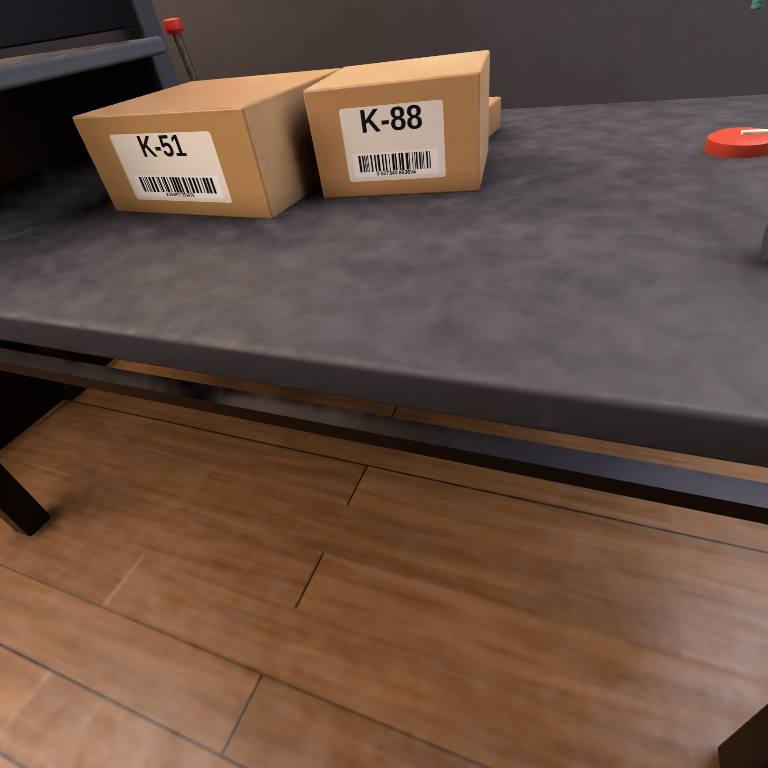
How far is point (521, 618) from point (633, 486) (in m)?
0.75

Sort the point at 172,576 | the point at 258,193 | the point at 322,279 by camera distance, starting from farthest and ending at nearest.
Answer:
the point at 172,576 → the point at 258,193 → the point at 322,279

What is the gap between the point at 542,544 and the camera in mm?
1099

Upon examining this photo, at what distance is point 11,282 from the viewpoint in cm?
69.6

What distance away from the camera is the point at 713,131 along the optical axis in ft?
2.73

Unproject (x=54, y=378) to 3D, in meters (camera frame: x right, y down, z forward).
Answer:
(-0.398, -0.007, 0.578)

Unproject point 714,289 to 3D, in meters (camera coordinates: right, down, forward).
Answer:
(0.321, -0.092, 0.465)

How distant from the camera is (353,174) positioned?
0.77 metres

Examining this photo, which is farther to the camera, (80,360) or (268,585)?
(80,360)

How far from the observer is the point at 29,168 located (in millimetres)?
1385

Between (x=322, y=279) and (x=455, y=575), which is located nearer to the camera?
(x=322, y=279)

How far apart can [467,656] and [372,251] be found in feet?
2.61

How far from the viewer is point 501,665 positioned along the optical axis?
3.016ft

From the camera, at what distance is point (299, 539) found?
1.19m

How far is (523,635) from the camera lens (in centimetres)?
95.6

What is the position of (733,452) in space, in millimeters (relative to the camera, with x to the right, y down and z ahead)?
(262, 51, 359)

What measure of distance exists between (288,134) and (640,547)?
109.3 cm

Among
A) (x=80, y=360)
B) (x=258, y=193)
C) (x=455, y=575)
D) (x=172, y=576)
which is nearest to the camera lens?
(x=258, y=193)

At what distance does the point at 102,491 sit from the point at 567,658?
4.204ft

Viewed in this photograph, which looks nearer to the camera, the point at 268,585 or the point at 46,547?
the point at 268,585

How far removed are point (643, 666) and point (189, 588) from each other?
0.97 meters

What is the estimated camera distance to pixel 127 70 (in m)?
1.08

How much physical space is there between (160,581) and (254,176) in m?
0.95
